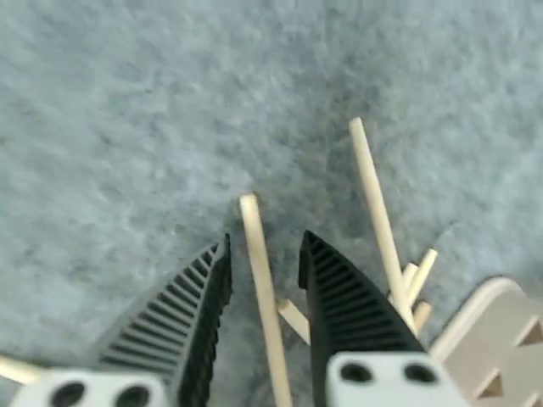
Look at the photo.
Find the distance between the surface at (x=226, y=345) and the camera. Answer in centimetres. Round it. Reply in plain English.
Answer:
From the viewpoint of this photo, the surface at (x=226, y=345) is 15 cm away.
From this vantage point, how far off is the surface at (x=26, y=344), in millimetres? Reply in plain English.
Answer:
In camera coordinates, the surface at (x=26, y=344) has a depth of 122 mm.
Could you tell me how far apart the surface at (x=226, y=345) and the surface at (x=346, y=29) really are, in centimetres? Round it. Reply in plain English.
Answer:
Taking depth into account, the surface at (x=226, y=345) and the surface at (x=346, y=29) are 13 cm apart.
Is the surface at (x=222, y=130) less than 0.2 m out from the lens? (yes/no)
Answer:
yes
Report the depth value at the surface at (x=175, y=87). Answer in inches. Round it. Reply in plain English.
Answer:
The range from the camera to the surface at (x=175, y=87) is 5 in.
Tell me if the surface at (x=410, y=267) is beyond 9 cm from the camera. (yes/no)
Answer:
yes
